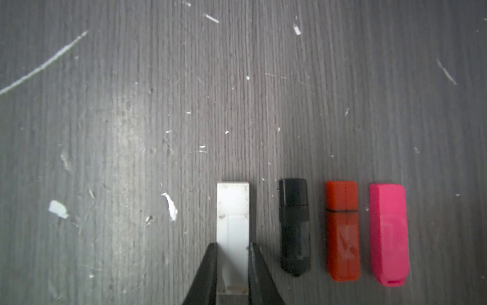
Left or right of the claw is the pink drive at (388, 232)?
right
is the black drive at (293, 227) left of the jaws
nope
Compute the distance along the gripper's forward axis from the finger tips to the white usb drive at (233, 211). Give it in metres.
0.008 metres
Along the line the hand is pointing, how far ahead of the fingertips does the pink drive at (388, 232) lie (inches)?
0.5 inches
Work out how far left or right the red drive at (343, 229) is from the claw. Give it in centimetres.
6.4 centimetres right
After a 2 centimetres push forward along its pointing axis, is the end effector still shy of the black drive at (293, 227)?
nope
